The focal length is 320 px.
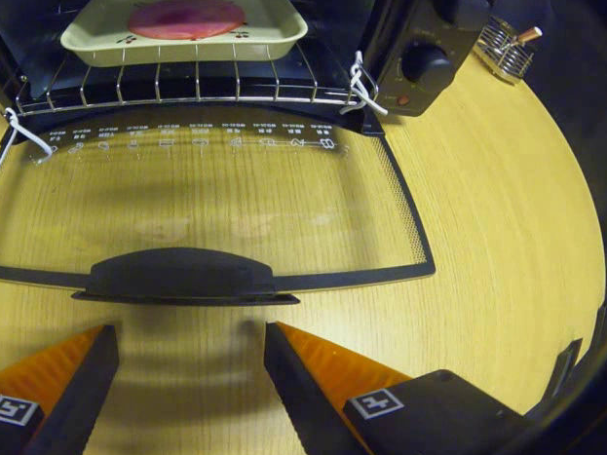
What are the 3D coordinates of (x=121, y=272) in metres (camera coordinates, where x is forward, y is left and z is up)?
(0.159, 0.102, -0.032)

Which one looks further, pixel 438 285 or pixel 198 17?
pixel 438 285

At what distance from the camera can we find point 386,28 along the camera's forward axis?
0.16 m

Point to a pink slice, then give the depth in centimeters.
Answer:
(186, 18), 16.3 centimeters

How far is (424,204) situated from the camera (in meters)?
0.24

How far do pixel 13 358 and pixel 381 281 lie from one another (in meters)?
0.24

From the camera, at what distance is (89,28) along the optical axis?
0.14 meters

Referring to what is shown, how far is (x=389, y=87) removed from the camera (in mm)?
201

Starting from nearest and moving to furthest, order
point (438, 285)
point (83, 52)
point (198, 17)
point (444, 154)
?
point (83, 52) → point (198, 17) → point (438, 285) → point (444, 154)

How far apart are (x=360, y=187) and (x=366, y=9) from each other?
0.14 meters

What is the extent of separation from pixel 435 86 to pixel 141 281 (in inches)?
9.36

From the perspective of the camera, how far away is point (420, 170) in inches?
9.87

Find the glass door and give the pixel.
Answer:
[196, 208]

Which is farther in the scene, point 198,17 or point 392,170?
point 392,170

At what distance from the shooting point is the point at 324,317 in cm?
18.6

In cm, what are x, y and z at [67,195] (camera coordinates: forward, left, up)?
(17.0, 15.5, 2.4)

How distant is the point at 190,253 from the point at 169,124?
0.379 feet

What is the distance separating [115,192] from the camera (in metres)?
0.18

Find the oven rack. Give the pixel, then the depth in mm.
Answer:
(186,86), 173 mm

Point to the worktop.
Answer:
(508, 232)

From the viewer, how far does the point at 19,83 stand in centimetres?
12.8
